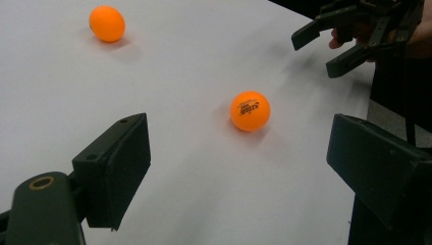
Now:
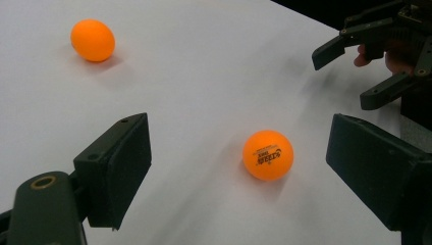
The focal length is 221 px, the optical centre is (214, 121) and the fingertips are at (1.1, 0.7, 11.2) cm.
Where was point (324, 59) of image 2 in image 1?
[302, 41]
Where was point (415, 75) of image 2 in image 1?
[368, 46]
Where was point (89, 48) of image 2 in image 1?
[104, 30]
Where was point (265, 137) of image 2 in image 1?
[247, 95]
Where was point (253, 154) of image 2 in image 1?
[237, 107]
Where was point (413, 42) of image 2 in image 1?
[371, 24]
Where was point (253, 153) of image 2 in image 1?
[237, 106]
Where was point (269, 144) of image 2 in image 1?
[250, 98]
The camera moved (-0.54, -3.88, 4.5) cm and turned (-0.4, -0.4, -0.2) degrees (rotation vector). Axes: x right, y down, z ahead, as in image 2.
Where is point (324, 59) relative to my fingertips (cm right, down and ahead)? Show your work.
In image 1: (302, 41)
Lens distortion: small
Corrected for the turn = (302, 41) rotated by (0.4, 0.4, 0.2) degrees = (304, 39)
Parallax in x = 304 − 324 = -20 px
Pixels from centre = 304 − 214 = 90 px
Depth = (focal length × move right − pixels from centre × move ahead) ÷ parallax = (221 × (-0.54) − 90 × 4.5) ÷ (-20) = (-119.34 − 405) ÷ (-20) = -524.34 ÷ (-20) = 26.2 cm
Right of the camera = (x − centre x) × depth ÷ focal length = (324 − 214) × 26.2 ÷ 221 = 13.0 cm
Down from the camera = (y − centre y) × depth ÷ focal length = (59 − 121) × 26.2 ÷ 221 = -7.4 cm
Offset = (right, down, depth) − fingertips = (13.0, -7.4, 26.2) − (1.1, 0.7, 11.2) = (11.9, -8.1, 15.0) cm
Would closing now pinch that exact spot? no
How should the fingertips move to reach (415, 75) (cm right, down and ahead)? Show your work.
In image 1: (368, 46)
Lens distortion: small
Corrected for the turn = (368, 46) rotated by (0.4, 0.4, 0.2) degrees = (371, 44)
Parallax in x = 371 − 415 = -44 px
Pixels from centre = 371 − 214 = 157 px
Depth = (focal length × move right − pixels from centre × move ahead) ÷ parallax = (221 × (-0.54) − 157 × 4.5) ÷ (-44) = (-119.34 − 706.5) ÷ (-44) = -825.84 ÷ (-44) = 18.8 cm
Right of the camera = (x − centre x) × depth ÷ focal length = (415 − 214) × 18.8 ÷ 221 = 17.1 cm
Down from the camera = (y − centre y) × depth ÷ focal length = (75 − 121) × 18.8 ÷ 221 = -3.9 cm
Offset = (right, down, depth) − fingertips = (17.1, -3.9, 18.8) − (1.1, 0.7, 11.2) = (16.0, -4.6, 7.6) cm
Would closing now pinch that exact spot? no
